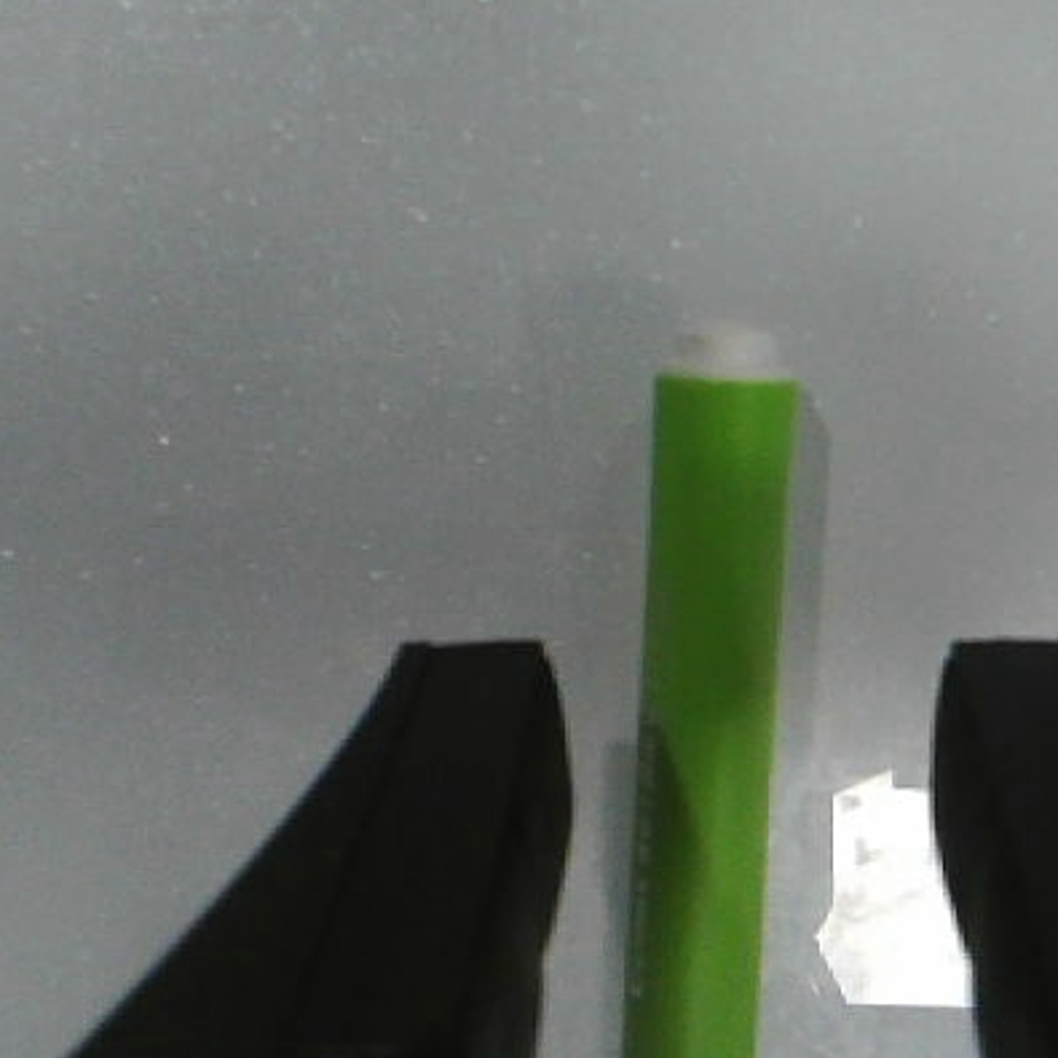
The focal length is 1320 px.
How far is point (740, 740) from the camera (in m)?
0.141
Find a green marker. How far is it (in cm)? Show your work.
Pixel: (719, 687)
Endpoints: (642, 695), (778, 702)
Apparent size = √((778 − 642)² + (702 − 695)²) = 136 px
Actual size ≈ 1.5 cm
Depth = focal length × actual size ÷ apparent size = 1320 × 1.5 ÷ 136 = 14.6 cm
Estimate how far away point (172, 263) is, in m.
0.155
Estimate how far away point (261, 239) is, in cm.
15.5
